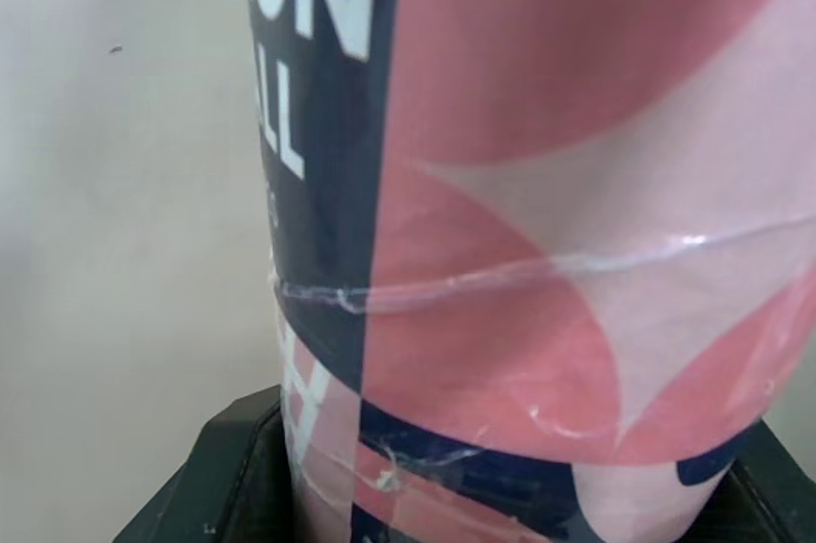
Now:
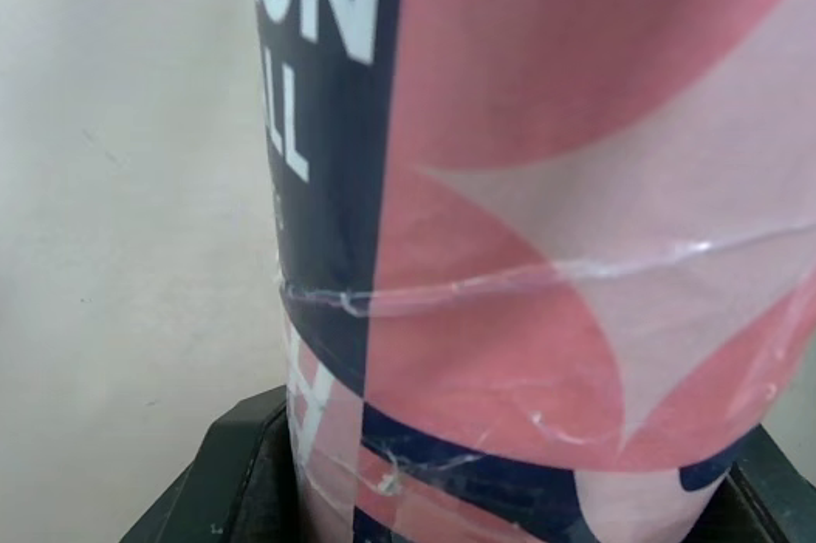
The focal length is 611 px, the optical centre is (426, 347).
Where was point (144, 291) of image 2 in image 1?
[252, 239]
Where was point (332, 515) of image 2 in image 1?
on the gripper
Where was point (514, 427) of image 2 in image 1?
moved
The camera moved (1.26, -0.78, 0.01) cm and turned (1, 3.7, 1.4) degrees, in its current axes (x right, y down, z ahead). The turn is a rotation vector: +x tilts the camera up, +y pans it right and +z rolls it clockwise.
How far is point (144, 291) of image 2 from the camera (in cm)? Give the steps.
Match in image 1: (252, 239)
Lens distortion: small
Corrected for the turn = (252, 239) rotated by (-1, -3.7, -1.4) degrees = (207, 253)
Parallax in x = 207 - 144 = 63 px
Pixels from centre = 207 - 426 = -219 px
Depth = (focal length × move right - pixels from centre × move ahead) / parallax = (611 × 1.26 - (-219) × 0.01) / 63 = (769.86 - (-2.19)) / 63 = 772.05 / 63 = 12.3 cm
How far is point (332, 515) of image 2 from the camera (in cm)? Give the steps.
Match in image 1: it moves with the camera, so can't triangulate
Depth ≈ 6.7 cm
